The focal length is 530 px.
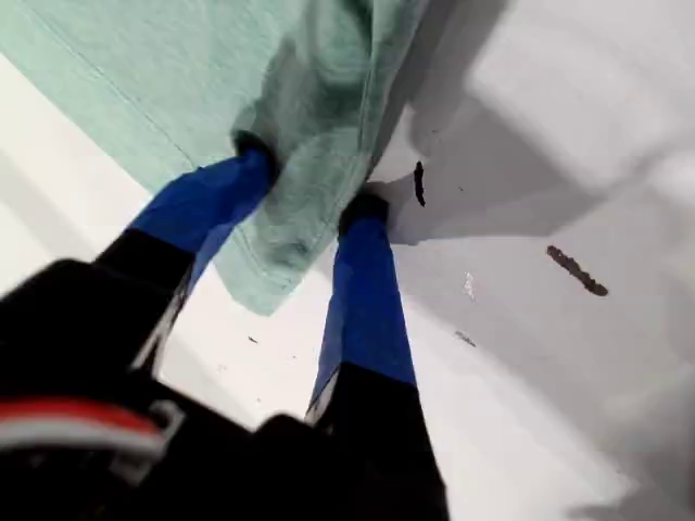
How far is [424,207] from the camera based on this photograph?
0.475 ft

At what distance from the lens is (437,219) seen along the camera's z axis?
0.145 meters

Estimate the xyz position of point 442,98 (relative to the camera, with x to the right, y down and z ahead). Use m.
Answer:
(0.023, -0.038, 0.124)

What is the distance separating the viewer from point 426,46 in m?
0.120

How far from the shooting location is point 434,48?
0.390ft

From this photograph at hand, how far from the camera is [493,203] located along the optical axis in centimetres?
13.3

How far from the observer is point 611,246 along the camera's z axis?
124 mm

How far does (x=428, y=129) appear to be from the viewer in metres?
0.130

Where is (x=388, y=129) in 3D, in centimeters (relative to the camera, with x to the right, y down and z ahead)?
(1.1, -3.4, 13.6)

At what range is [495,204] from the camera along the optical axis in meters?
0.132

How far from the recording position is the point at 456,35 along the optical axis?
11.5cm
